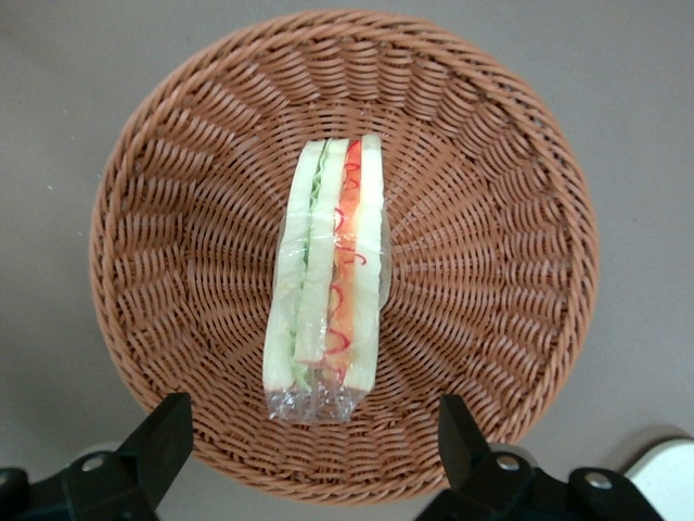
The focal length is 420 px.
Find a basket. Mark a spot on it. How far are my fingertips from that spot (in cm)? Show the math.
Where the fingertips would meet: pixel (318, 401), depth: about 16.3 cm
Basket: pixel (163, 272), depth: about 27.6 cm
Ahead = object depth - fingertip depth = 27.6 - 16.3 = 11.3 cm
Right of the fingertips: about -11.1 cm
Down from the fingertips: about -4.8 cm
Distance = sqrt(ahead^2 + right^2 + down^2) = sqrt(11.3^2 + (-11.1)^2 + (-4.8)^2) = 16.6 cm
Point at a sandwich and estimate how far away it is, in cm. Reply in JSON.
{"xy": [328, 277], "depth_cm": 19.3}
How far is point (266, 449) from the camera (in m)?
0.281
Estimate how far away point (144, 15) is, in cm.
26.7
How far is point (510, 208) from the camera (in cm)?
26.5
